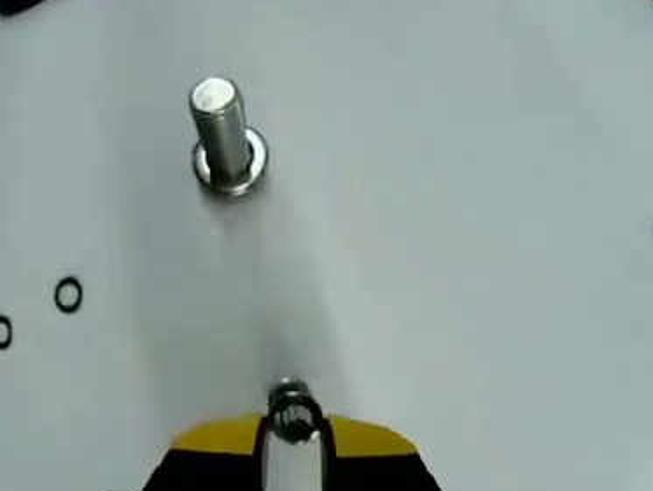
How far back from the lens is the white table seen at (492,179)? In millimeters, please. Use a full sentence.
The white table seen at (492,179) appears at a camera distance of 199 mm.

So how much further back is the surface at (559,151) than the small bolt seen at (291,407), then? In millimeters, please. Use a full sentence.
The depth of the surface at (559,151) exceeds that of the small bolt seen at (291,407) by 95 mm.

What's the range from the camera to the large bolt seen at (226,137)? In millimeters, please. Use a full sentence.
The large bolt seen at (226,137) sits 129 mm from the camera.

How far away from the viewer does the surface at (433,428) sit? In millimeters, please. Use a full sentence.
The surface at (433,428) is at a depth of 160 mm.

